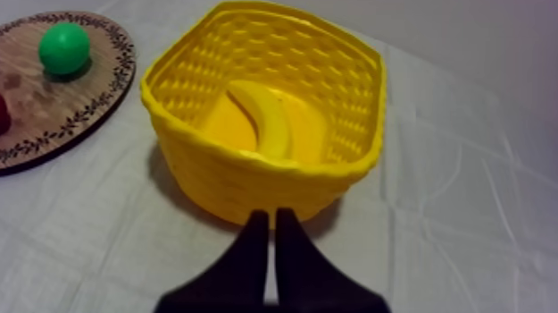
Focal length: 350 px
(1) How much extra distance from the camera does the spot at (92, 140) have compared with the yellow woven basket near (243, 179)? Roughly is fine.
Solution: 0.09m
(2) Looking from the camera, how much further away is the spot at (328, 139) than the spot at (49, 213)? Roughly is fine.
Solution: 0.13m
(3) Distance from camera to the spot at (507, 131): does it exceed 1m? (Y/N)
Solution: N
